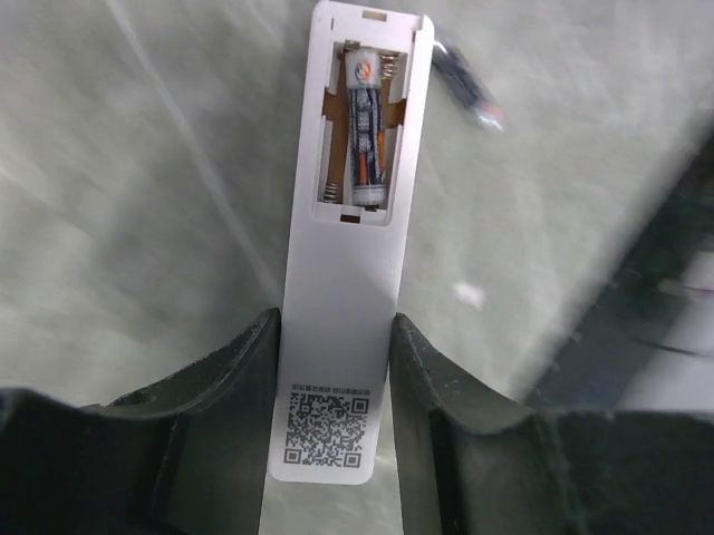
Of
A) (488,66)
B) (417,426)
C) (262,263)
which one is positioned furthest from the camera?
(488,66)

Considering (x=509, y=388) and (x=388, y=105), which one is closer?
(x=388, y=105)

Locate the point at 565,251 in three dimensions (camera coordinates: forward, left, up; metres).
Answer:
(0.229, -0.110, 0.010)

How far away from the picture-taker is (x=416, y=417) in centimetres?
7.6

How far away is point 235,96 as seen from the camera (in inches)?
5.16

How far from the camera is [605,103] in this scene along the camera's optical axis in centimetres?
21.6

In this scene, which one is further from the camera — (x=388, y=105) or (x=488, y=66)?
(x=488, y=66)

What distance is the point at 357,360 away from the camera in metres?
0.137

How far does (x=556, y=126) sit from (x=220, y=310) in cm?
17.1

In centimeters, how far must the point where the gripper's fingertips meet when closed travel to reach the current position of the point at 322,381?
2.1

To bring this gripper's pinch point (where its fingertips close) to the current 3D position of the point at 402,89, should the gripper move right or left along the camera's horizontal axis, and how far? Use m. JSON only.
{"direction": "right", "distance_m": 0.020}

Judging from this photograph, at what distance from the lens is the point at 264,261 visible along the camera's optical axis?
0.148m

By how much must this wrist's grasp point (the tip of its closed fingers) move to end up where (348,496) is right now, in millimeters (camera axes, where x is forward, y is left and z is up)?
(44, -3, -83)

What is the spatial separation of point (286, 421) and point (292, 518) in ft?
0.228

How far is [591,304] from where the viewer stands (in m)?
0.250

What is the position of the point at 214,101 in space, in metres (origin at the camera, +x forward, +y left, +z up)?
(0.128, 0.042, 0.050)

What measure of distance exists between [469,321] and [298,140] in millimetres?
116

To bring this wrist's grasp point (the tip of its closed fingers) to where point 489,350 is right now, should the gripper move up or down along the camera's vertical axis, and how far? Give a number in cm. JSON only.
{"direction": "down", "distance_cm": 2.2}

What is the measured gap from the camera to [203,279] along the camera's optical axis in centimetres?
13.9

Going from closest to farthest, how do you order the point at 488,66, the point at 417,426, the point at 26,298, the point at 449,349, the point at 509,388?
1. the point at 417,426
2. the point at 26,298
3. the point at 488,66
4. the point at 449,349
5. the point at 509,388

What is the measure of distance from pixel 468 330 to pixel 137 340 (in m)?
0.140

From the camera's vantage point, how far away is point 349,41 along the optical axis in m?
0.123

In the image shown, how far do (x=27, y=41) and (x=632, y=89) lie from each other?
257mm

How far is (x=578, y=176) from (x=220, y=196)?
0.584 feet

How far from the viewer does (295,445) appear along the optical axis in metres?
0.141

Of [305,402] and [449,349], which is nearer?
[305,402]

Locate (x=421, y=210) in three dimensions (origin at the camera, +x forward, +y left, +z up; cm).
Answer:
(17.5, -2.6, 2.4)
